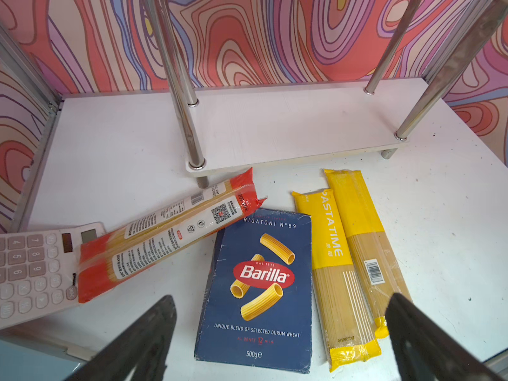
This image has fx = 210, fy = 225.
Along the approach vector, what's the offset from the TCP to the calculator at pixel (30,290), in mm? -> 137 mm.
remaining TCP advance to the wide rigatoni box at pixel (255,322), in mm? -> 110 mm.
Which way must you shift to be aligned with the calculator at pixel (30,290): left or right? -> Left.
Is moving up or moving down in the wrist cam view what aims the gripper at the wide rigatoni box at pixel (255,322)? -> Down.
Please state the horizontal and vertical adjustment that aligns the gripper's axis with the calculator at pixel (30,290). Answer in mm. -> Left 326 mm and down 152 mm.
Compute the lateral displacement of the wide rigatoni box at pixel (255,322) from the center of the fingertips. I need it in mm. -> Left 29 mm.
